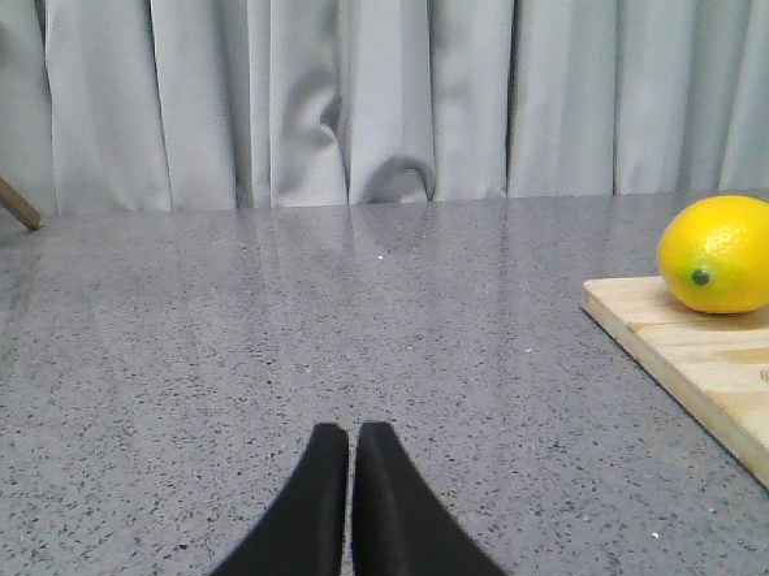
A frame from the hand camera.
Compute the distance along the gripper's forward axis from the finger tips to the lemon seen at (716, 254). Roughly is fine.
8 inches
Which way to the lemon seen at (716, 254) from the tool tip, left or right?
right
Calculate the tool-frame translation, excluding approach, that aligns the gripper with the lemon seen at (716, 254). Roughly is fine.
right by 7 inches, then down by 1 inch
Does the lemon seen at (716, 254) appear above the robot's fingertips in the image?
yes
